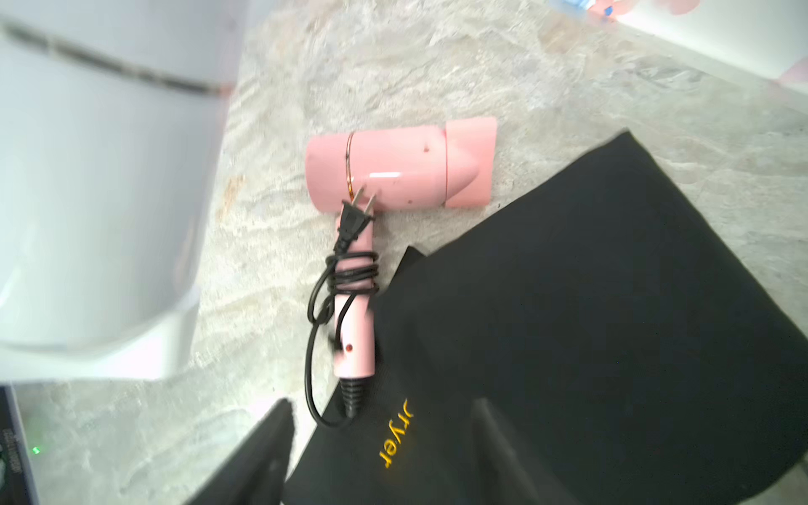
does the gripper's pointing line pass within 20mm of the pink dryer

No.

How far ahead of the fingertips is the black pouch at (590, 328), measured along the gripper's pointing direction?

96mm.

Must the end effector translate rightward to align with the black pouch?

Yes.

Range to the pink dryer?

206mm.

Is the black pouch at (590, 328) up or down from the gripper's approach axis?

Down.

